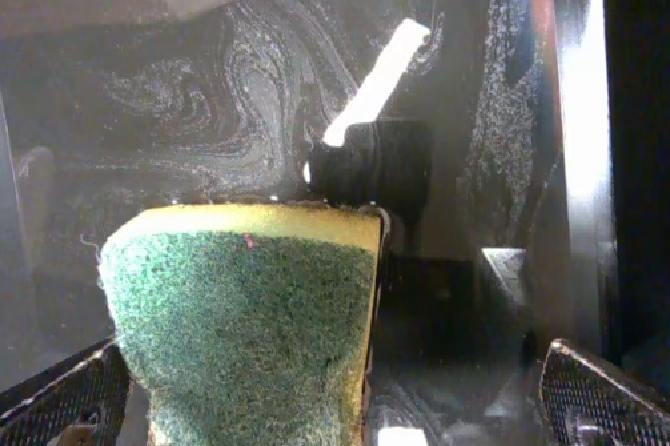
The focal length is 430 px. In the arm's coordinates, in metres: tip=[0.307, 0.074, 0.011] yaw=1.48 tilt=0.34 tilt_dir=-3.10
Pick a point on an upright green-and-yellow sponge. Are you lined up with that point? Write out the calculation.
Upright green-and-yellow sponge: pixel (245, 313)
Going straight down, the gripper lands at: (333, 363)
Offset right in the image ≈ -0.016 m
Offset up in the image ≈ 0.015 m
Image right, in the arm's axes = (cos(yaw), sin(yaw)) = (cos(1.48), sin(1.48)) = (0.091, 0.996)
Image up, in the arm's axes = (-sin(yaw), cos(yaw)) = (-0.996, 0.091)
Move = offset right * image right + offset up * image up = -0.016 * (0.091, 0.996) + 0.015 * (-0.996, 0.091) = (-0.016, -0.015) m
New position = tip + move = (0.307, 0.074) + (-0.016, -0.015) = (0.291, 0.059) m
Distance to move = sqrt((-0.016)^2 + (-0.015)^2) = 0.022 m
Lined up (within 0.02 m)? 0.022 >= 0.02, so no
